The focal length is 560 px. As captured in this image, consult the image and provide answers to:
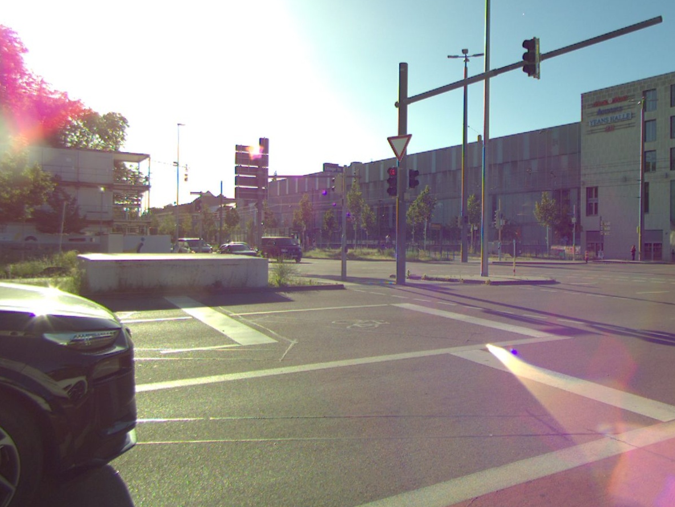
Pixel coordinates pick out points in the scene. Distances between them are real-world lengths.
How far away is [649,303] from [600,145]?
64.8 m

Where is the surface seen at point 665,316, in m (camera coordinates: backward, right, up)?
(-9.91, 5.97, -1.10)

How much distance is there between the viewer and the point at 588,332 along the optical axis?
323 inches

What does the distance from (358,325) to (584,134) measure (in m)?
71.8

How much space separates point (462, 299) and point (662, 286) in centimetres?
816

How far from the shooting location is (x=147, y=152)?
48372 millimetres

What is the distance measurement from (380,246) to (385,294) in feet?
126

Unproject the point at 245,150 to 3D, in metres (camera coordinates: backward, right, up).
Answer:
(-33.08, -5.36, 5.78)

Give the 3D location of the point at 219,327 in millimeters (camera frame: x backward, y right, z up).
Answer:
(-8306, -1699, -1016)

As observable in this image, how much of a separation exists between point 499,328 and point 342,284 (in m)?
6.37

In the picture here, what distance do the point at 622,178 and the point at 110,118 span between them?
6107 centimetres

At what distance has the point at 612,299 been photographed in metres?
12.5

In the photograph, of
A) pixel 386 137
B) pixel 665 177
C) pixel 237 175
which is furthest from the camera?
pixel 665 177

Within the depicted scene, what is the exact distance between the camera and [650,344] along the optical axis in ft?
24.3

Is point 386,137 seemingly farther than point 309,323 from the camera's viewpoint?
Yes

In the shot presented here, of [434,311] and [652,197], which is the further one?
[652,197]

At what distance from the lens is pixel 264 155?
33494 millimetres

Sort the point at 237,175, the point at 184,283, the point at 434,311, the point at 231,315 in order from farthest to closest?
1. the point at 237,175
2. the point at 184,283
3. the point at 434,311
4. the point at 231,315

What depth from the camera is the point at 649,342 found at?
750 centimetres

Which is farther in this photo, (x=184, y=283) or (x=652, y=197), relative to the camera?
(x=652, y=197)

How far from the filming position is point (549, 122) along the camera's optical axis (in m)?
75.6

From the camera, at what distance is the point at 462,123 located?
39901 millimetres

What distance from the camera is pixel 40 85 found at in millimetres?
51866
